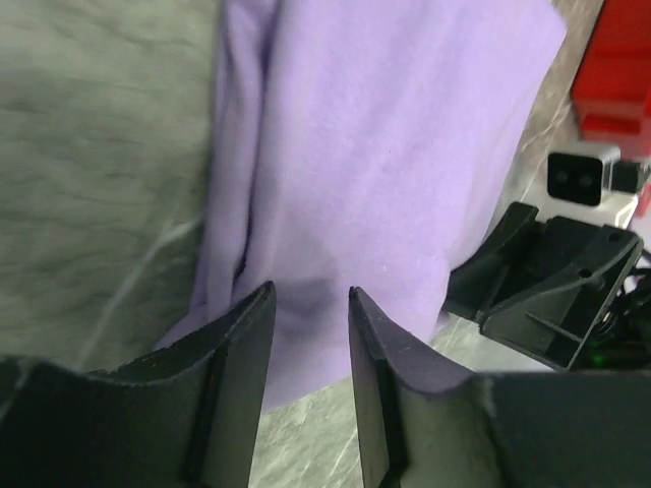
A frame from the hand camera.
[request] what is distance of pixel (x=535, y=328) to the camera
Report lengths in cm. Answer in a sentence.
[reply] I'd say 24.4 cm.
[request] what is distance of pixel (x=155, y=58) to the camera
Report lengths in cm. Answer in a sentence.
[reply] I'd say 10.8 cm.
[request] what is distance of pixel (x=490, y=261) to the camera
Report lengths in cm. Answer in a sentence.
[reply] I'd say 28.7 cm.
